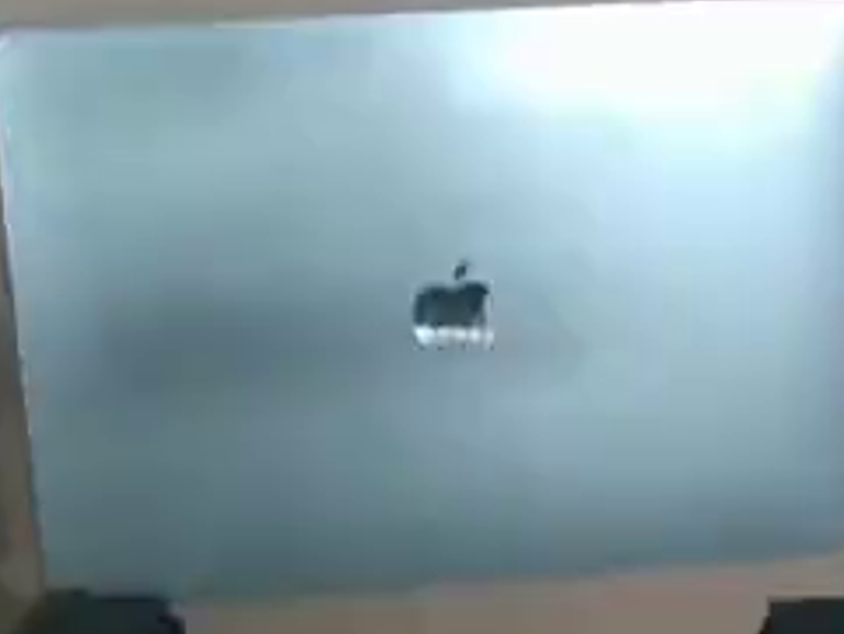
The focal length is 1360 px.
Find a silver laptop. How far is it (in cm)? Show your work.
Position in the image: (414, 295)
Edges: (423, 14), (449, 577)
Apparent size = sqrt((449 - 423)^2 + (577 - 14)^2) = 564 px
Actual size: about 21.0 cm
Depth = focal length * actual size / apparent size = 1360 * 21.0 / 564 = 50.6 cm
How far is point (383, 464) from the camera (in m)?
0.499
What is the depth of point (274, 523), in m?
0.499
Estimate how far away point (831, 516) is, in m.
0.521
